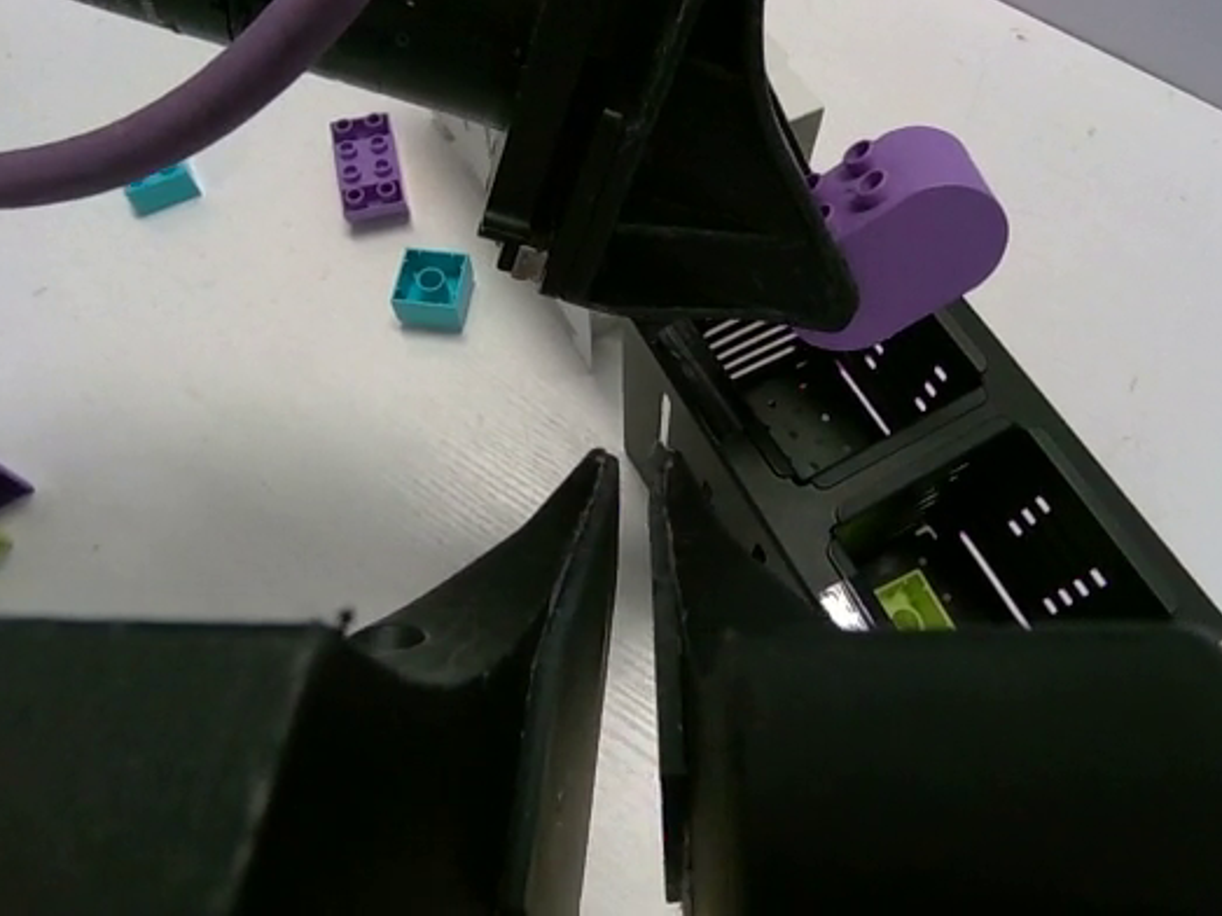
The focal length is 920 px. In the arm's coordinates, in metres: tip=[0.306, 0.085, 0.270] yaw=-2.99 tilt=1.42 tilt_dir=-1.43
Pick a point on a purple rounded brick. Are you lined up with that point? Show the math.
Purple rounded brick: pixel (914, 216)
Where the gripper would land, going straight down: (622, 729)
Error right in the picture ~ 0.069 m
Error up in the picture ~ 0.091 m
Picture right, in the arm's axes = (cos(yaw), sin(yaw)) = (cos(-2.99), sin(-2.99)) = (-0.989, -0.151)
Picture up, in the arm's axes = (-sin(yaw), cos(yaw)) = (0.151, -0.989)
Move = error right * picture right + error up * picture up = 0.069 * (-0.989, -0.151) + 0.091 * (0.151, -0.989) = (-0.055, -0.100) m
Goal = tip + move = (0.306, 0.085) + (-0.055, -0.100) = (0.251, -0.015) m
Distance to move = sqrt((-0.055)**2 + (-0.100)**2) = 0.114 m
Lined up (within 0.02 m)? 0.114 >= 0.02, so no
